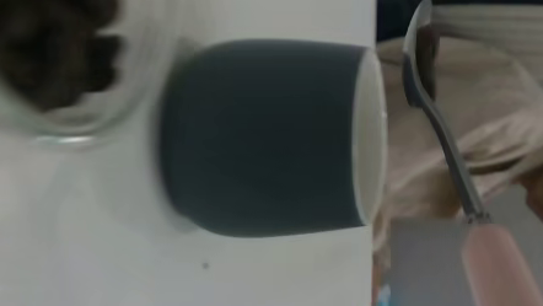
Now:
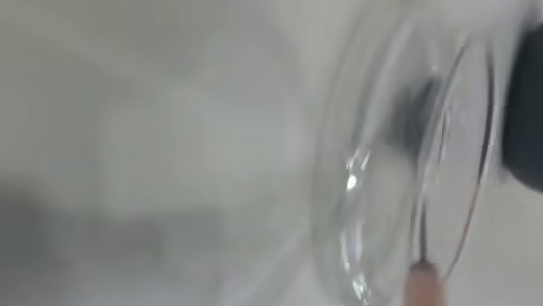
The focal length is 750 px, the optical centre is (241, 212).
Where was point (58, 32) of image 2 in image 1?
out of view
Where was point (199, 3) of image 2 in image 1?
out of view
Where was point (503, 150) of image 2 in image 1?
[174, 202]
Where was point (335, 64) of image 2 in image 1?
out of view
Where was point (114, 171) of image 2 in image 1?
out of view
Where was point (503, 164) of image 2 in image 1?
[182, 213]
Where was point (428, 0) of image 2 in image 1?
out of view
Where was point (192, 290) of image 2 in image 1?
out of view
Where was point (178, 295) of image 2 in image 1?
out of view
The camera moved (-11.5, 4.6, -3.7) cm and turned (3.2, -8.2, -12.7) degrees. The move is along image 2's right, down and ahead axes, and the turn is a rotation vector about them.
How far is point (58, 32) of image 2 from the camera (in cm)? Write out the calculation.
Match in image 1: out of view, so can't triangulate
Depth ≈ 10.7 cm
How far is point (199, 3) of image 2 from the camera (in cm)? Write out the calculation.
Match in image 1: out of view, so can't triangulate
Depth ≈ 13.5 cm
